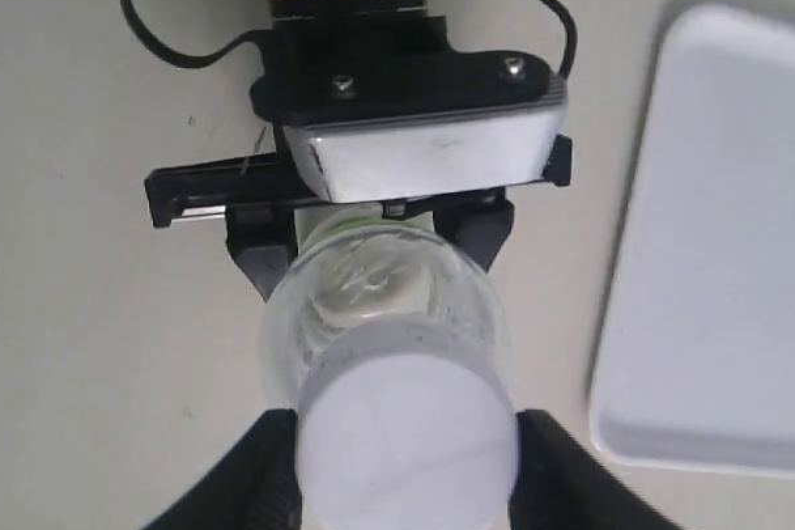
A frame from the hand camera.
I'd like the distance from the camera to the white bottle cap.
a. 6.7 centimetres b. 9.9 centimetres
b.
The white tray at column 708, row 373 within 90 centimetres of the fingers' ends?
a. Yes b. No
a.
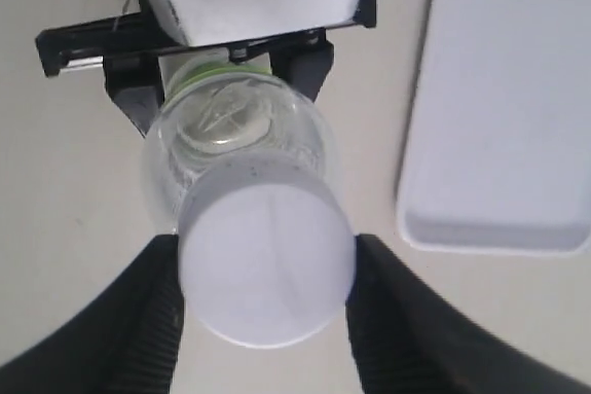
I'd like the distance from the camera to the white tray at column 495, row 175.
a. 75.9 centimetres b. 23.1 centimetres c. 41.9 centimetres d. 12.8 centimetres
c.
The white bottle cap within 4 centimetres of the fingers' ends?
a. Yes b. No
a.
